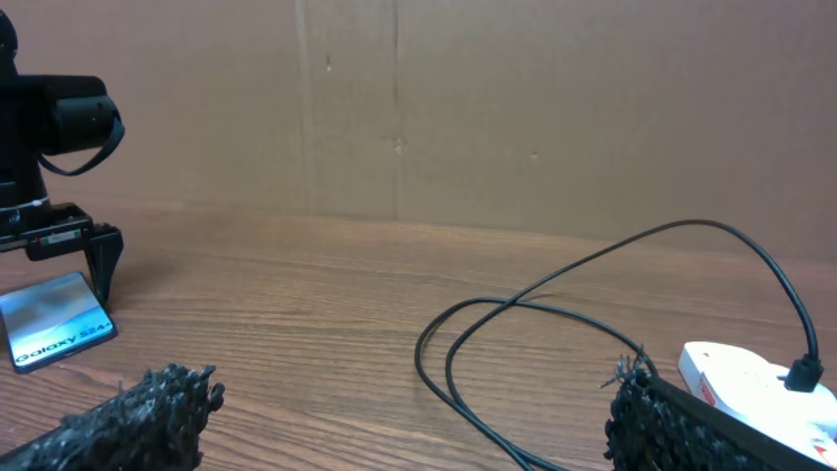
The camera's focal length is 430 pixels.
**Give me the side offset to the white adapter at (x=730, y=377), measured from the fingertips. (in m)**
right by 0.215 m

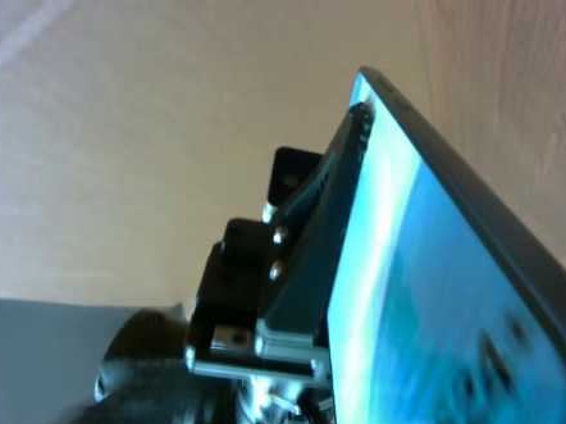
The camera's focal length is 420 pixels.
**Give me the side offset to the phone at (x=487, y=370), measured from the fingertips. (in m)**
right by 0.027 m

